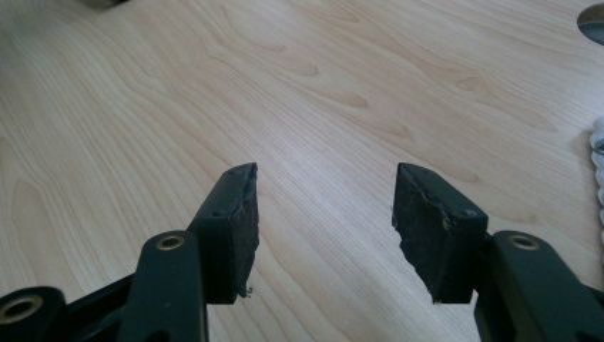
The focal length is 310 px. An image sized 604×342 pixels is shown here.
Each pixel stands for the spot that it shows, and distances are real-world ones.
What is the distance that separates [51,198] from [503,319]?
0.27 meters

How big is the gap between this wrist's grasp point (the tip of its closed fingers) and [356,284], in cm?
7.2

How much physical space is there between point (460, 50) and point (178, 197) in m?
0.22

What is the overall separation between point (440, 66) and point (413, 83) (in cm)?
2.5

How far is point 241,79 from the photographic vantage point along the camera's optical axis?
0.25 m

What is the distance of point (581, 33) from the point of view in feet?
0.70

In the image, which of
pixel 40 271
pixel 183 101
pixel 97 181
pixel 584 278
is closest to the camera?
pixel 584 278

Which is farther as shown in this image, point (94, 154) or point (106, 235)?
point (94, 154)

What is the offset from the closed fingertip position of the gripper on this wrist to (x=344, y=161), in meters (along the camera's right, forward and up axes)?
(0.018, 0.082, 0.012)

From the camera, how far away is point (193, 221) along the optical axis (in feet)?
0.24

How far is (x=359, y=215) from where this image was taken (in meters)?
0.18

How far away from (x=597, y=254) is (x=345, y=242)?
11.9 centimetres

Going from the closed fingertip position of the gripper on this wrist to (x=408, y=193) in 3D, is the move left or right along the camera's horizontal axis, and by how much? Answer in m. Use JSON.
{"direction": "right", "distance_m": 0.023}

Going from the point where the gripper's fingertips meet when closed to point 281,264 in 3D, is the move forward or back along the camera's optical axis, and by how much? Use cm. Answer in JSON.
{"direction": "forward", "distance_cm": 5.8}

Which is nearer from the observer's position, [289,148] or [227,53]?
[289,148]

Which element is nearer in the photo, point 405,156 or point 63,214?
point 405,156

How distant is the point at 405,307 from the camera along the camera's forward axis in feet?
0.49

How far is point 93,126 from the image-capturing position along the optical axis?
0.25 m

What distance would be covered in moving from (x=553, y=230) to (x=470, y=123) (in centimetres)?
7.3

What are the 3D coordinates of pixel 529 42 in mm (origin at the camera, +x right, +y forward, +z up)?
(160, 216, 90)

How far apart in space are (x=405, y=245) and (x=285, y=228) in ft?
0.30

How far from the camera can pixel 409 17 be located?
0.25 metres

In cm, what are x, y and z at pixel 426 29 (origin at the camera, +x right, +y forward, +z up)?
(9.7, 23.9, 11.0)

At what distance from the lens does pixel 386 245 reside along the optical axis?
16.5 centimetres

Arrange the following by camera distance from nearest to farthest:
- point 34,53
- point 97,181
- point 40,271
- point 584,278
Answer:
point 584,278, point 40,271, point 97,181, point 34,53

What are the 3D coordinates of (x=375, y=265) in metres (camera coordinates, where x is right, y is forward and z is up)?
(0.039, 0.161, -0.050)

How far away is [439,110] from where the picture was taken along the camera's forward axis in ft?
0.66
